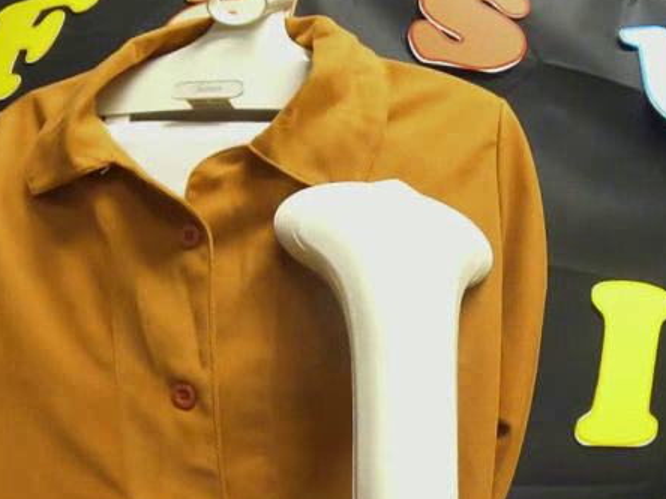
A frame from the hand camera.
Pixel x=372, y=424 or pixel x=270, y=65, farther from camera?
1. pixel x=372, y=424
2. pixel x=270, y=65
2.
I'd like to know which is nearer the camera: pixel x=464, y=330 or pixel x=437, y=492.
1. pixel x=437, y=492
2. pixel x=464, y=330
1.
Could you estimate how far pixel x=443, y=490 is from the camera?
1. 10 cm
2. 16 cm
1.
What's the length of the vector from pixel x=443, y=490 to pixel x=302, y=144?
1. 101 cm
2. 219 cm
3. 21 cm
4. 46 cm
3.
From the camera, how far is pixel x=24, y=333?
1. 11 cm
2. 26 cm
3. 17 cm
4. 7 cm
2.
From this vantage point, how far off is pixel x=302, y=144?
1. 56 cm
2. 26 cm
2.
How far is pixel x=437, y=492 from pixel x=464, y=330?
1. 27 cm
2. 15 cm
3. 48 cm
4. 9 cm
2.
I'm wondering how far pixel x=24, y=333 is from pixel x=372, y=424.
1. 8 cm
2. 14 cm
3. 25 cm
3.
